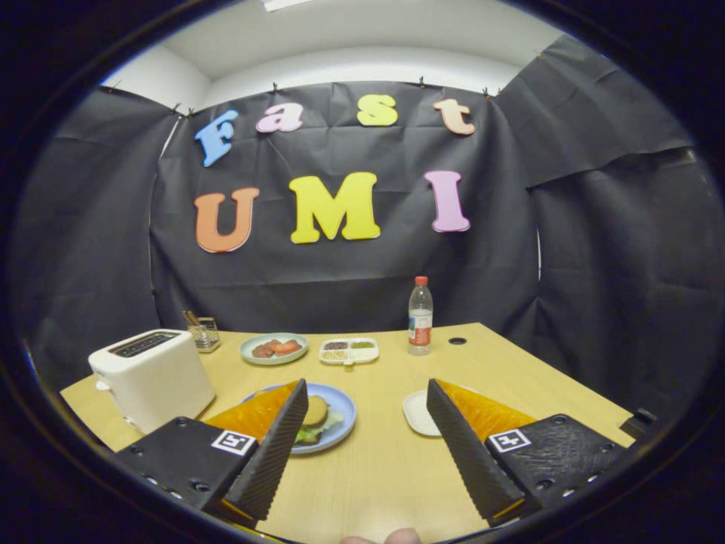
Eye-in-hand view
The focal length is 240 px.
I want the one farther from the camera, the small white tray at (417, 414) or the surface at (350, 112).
The surface at (350, 112)
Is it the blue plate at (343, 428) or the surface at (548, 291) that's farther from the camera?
The surface at (548, 291)
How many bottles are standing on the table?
One bottle
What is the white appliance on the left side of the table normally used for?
It's a toaster, normally used for browning slices of bread.
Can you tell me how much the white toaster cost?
No, I can't tell the toaster's price just from looking at it.
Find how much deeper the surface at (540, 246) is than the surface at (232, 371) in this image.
0.356m
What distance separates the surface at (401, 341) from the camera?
0.738m
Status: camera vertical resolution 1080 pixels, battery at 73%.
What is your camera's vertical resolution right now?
My camera's vertical resolution is 1080 pixels.
